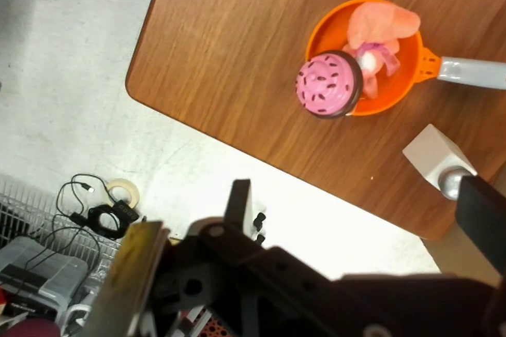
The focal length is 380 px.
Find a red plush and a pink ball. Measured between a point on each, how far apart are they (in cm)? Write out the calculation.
Red plush: at (378, 22), depth ≈ 26.2 cm
Pink ball: at (325, 85), depth ≈ 25.5 cm
Offset across the image ≈ 5.8 cm
Depth offset = 26.2 − 25.5 = 0.7 cm
Straight-line distance = √(offset across the image² + depth offset²) = √(5.8² + 0.7²) = 5.8 cm
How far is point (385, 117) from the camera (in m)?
0.336
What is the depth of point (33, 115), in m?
1.189
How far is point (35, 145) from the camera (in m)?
1.231
